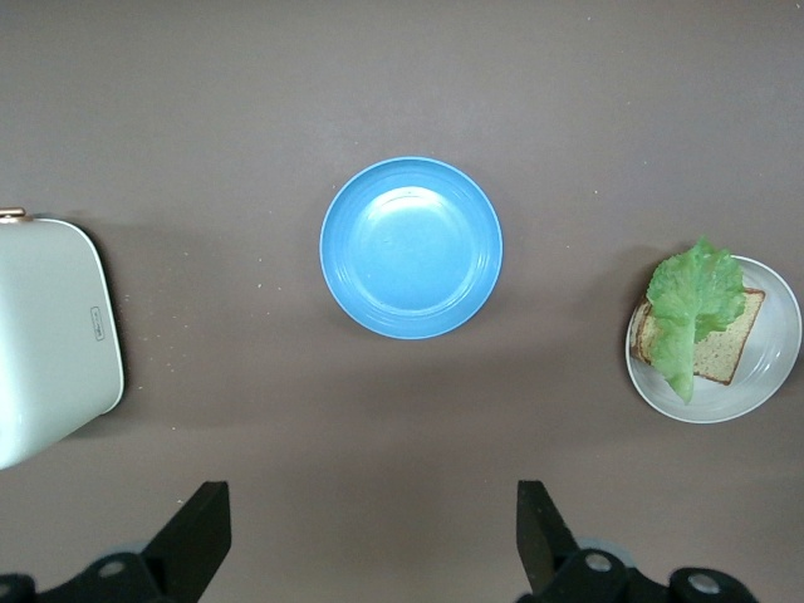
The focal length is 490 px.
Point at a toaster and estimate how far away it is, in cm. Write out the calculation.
Pixel: (59, 346)
Endpoints: (62, 221), (62, 437)
Size in pixels = 437 - 221 = 216 px
Physical size ≈ 22.7 cm
Depth = focal length · physical size / size in pixels = 490 · 22.7 / 216 = 51.5 cm
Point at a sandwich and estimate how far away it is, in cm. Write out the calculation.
Pixel: (694, 320)
Endpoints: (666, 380), (729, 253)
Size in pixels = √((729 - 666)² + (380 - 253)²) = 142 px
Physical size ≈ 15.3 cm
Depth = focal length · physical size / size in pixels = 490 · 15.3 / 142 = 52.8 cm
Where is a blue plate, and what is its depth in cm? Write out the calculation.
Pixel: (411, 238)
Endpoints: (320, 248), (501, 248)
Size in pixels = 501 - 320 = 181 px
Physical size ≈ 19.7 cm
Depth = focal length · physical size / size in pixels = 490 · 19.7 / 181 = 53.3 cm
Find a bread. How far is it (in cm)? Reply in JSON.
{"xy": [719, 354], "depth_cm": 55.0}
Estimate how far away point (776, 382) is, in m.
0.553
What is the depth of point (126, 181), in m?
0.541
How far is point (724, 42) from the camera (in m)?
0.506
